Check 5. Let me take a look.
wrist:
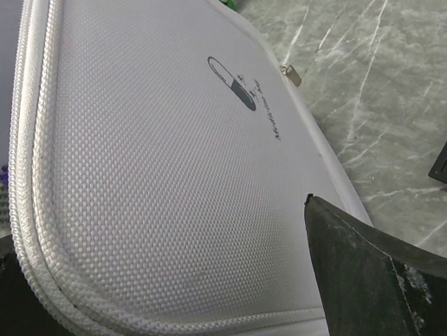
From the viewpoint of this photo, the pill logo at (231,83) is 20.9 centimeters away.
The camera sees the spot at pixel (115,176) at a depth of 10.4 centimeters.
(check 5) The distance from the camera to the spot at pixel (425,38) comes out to 36.9 centimeters.
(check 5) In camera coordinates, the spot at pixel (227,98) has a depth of 19.1 centimeters.
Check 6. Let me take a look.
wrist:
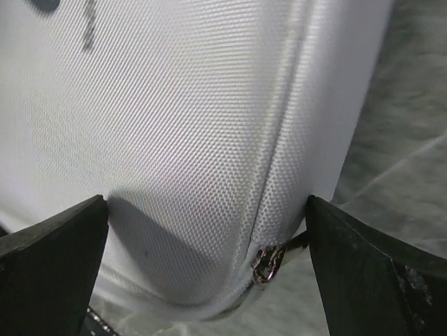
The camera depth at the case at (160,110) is 12.9 centimeters.
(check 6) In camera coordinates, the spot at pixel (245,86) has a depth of 11.2 centimeters.
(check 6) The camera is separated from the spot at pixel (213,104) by 11.8 centimeters.
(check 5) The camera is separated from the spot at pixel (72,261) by 8.2 centimeters.
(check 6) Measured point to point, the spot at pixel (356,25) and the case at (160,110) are 7.6 centimeters apart.
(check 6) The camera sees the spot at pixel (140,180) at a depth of 13.8 centimeters.
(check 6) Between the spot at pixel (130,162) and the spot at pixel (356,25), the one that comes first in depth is the spot at pixel (356,25).
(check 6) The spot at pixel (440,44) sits 15.6 centimeters from the camera.
